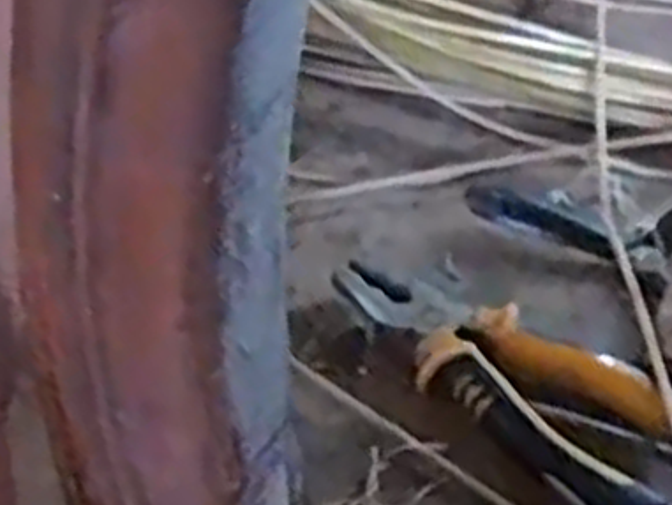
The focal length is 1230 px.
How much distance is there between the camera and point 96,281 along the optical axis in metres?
0.201

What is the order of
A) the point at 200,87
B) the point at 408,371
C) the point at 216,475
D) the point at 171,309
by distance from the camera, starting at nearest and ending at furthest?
the point at 200,87
the point at 171,309
the point at 216,475
the point at 408,371

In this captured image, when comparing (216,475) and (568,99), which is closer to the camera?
(216,475)

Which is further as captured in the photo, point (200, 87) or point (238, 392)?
point (238, 392)

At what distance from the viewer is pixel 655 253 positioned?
519 millimetres

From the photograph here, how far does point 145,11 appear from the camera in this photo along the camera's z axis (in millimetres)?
174

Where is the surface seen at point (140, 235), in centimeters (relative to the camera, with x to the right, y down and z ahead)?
(-3.1, -0.3, 19.6)

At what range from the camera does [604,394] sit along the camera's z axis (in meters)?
0.465

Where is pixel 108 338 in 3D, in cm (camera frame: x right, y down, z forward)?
(-3.8, 1.4, 20.8)

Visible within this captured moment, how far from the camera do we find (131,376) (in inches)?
8.33

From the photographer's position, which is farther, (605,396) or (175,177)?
(605,396)

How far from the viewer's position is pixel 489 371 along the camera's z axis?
0.461 metres

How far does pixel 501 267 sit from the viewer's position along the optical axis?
0.530m

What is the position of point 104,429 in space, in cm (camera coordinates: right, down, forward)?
(-4.1, 3.1, 21.9)

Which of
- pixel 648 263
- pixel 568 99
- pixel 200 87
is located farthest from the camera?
pixel 568 99

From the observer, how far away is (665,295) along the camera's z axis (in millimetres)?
494

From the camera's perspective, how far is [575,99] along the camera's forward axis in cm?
60.0

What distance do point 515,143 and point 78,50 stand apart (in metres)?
0.422

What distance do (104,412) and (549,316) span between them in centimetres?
32.2

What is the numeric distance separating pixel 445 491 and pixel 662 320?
11.7cm

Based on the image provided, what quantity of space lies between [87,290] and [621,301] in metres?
0.354

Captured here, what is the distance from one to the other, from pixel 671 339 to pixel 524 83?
0.172 meters
